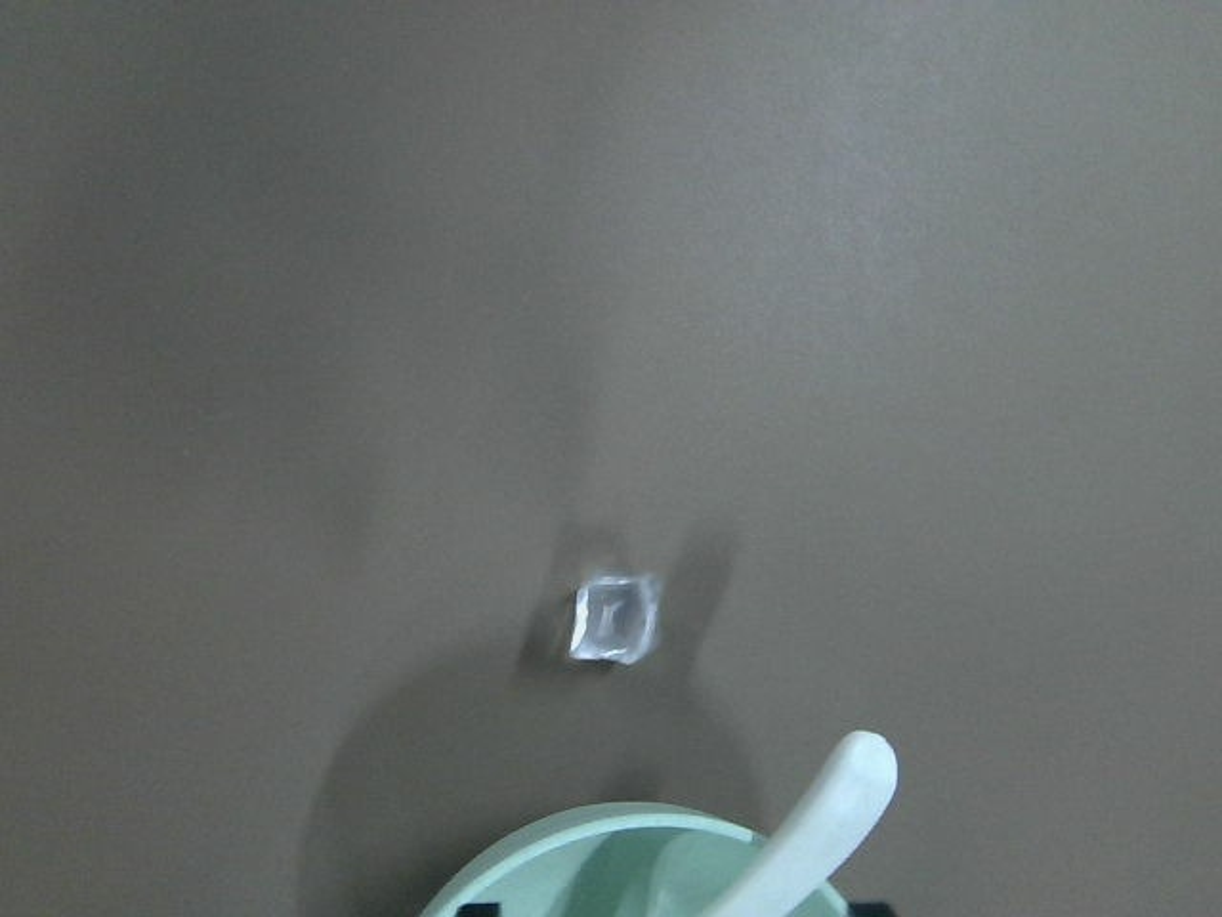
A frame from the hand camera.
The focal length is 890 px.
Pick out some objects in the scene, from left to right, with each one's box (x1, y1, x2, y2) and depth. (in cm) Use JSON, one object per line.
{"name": "light green bowl", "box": [422, 802, 848, 917], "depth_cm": 25.1}
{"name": "clear plastic cube", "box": [569, 573, 661, 665], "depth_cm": 26.6}
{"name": "white spoon", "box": [701, 732, 897, 917], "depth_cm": 18.8}

